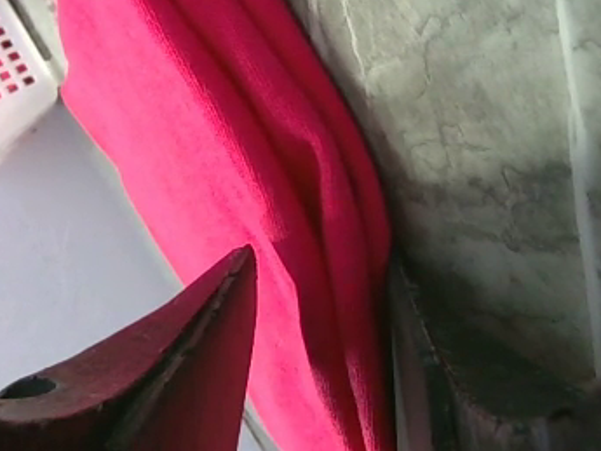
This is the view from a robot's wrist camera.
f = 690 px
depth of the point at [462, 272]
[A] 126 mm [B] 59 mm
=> A
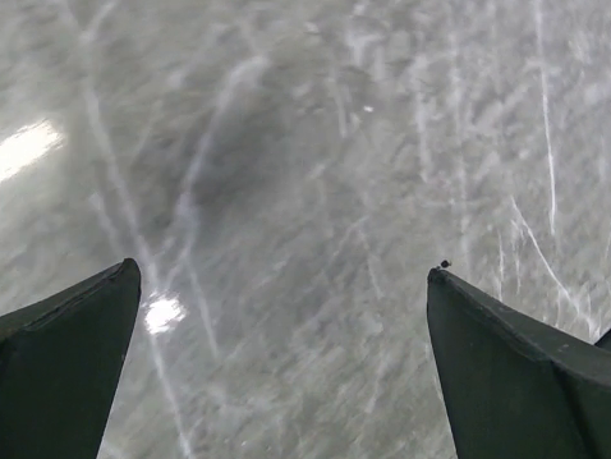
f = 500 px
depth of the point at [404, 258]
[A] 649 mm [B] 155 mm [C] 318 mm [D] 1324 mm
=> C
